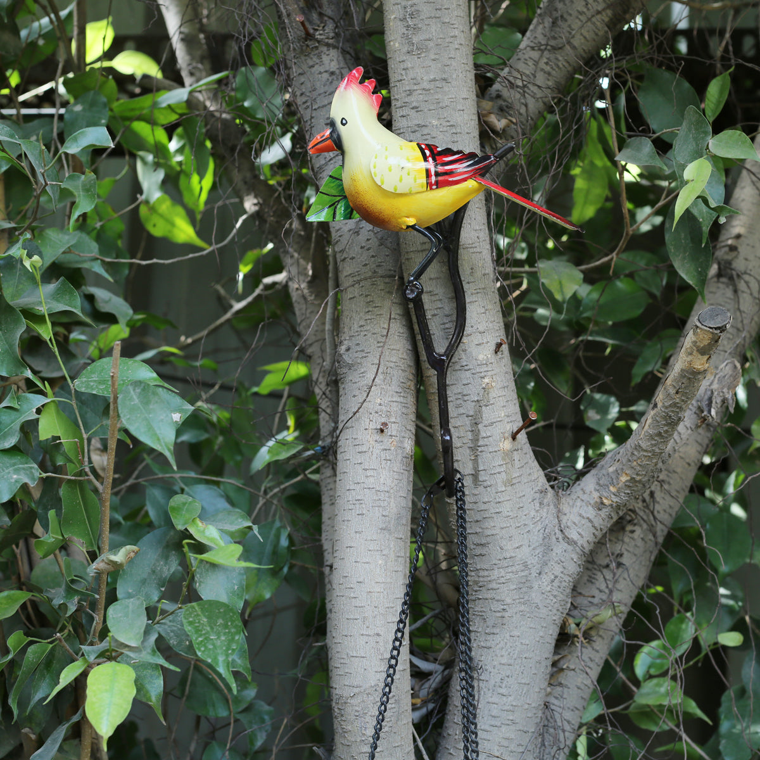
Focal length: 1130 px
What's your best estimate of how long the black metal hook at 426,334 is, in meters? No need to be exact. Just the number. 0.21
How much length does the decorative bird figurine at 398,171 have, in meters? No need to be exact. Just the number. 0.20
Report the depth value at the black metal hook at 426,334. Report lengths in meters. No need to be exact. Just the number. 0.84
